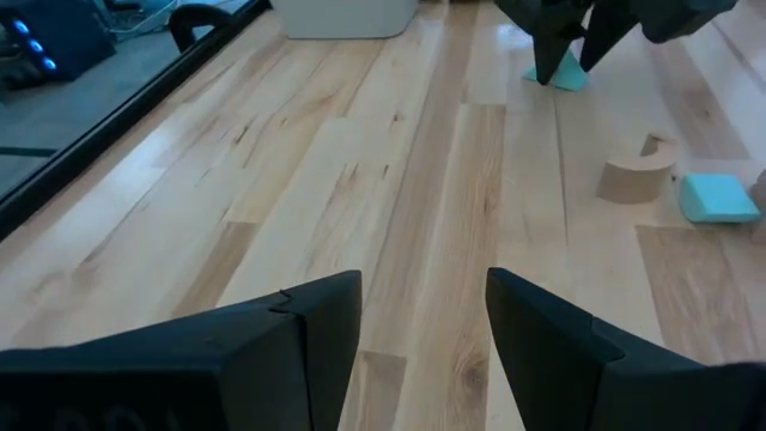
> The gripper needs to line up with the cyan block at (716, 202); what side-to-side move does that take?
196 millimetres right
> How far away along the pointing direction is the cyan block at (716, 202) from the gripper fingertips?
134 millimetres
